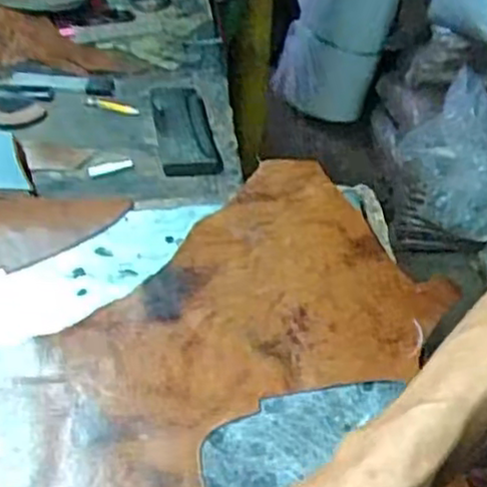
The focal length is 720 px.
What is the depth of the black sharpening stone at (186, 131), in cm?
74.9
